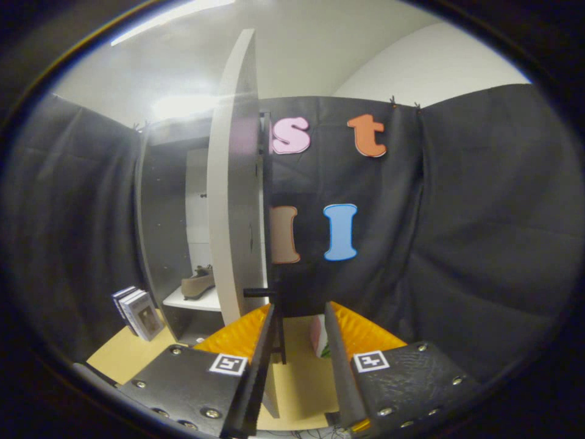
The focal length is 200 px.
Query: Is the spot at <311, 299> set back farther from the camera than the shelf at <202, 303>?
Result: yes
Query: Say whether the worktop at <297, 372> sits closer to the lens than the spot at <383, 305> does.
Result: yes
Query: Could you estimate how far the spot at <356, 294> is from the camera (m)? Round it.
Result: roughly 0.92 m
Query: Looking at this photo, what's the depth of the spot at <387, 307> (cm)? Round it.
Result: roughly 93 cm
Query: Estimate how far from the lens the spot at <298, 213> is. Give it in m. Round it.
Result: roughly 0.89 m
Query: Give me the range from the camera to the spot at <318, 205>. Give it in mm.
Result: roughly 880 mm
